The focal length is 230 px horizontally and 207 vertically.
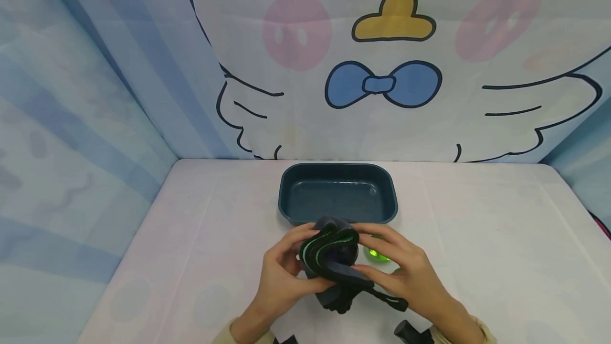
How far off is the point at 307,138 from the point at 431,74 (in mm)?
291

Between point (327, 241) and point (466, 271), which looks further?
point (466, 271)

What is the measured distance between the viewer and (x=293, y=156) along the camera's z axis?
24.95 inches

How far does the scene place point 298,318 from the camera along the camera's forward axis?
41.4 centimetres

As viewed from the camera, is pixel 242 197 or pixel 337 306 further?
pixel 242 197

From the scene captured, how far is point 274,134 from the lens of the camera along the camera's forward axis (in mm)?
568

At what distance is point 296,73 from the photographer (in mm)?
425

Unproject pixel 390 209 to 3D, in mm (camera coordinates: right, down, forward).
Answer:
(186, 85, 497)

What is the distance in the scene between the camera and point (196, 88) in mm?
441

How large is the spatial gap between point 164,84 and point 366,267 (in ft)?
1.63

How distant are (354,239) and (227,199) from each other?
393 mm

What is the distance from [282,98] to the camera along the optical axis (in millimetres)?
486

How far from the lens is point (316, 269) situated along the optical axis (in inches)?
10.26

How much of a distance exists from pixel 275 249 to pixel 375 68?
15.49 inches

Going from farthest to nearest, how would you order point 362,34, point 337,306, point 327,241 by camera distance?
point 362,34, point 337,306, point 327,241

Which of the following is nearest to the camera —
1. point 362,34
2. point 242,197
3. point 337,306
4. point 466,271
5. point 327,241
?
point 327,241

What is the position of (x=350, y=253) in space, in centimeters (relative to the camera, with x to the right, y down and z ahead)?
(6.2, 11.6, 30.7)

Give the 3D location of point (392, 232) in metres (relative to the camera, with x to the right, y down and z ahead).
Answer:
(0.114, 0.083, 0.297)

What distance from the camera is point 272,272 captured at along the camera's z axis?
305 mm

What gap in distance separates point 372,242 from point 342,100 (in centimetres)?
32.7

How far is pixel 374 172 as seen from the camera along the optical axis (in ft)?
1.75

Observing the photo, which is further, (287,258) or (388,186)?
(388,186)

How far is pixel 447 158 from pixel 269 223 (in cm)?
48.7
